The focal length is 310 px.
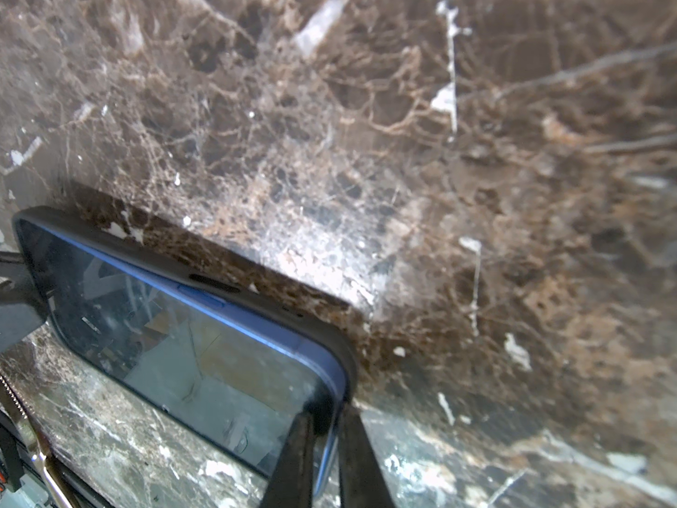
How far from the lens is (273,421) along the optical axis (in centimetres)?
10.7

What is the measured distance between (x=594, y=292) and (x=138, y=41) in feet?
0.454

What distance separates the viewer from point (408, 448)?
0.103 m

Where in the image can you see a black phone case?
[170,266]

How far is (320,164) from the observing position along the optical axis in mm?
84

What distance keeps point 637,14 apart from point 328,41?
0.189 ft

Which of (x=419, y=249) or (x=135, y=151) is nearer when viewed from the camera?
(x=419, y=249)

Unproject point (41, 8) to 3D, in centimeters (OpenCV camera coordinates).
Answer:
(-10.2, -7.9, 10.1)

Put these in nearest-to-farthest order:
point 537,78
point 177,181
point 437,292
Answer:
point 537,78 → point 437,292 → point 177,181

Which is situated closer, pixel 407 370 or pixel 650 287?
pixel 650 287

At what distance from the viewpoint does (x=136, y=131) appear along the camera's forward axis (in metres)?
0.103

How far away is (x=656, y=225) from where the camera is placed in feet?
0.207

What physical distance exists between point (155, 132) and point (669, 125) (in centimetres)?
12.9

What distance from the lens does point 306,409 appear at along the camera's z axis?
0.097 m

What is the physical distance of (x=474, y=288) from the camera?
0.261ft

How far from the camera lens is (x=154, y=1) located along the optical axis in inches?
3.38

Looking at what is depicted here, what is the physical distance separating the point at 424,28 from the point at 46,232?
14.6 cm

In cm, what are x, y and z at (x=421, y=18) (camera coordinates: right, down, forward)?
(1.7, -4.7, 6.6)
